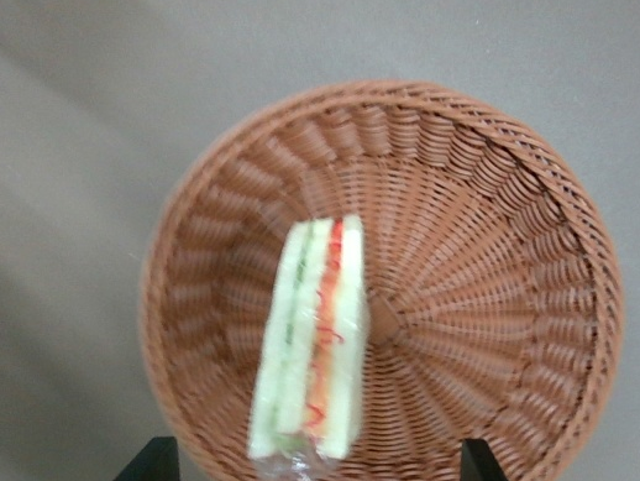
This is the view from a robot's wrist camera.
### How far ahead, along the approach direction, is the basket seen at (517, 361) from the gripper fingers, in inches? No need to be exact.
7 in

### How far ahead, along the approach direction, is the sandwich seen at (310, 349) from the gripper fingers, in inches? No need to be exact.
4 in

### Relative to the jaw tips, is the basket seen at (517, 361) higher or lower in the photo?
higher

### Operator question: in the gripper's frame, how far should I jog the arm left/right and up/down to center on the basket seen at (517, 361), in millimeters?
right by 123 mm; down by 24 mm

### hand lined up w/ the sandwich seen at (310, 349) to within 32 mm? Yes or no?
yes

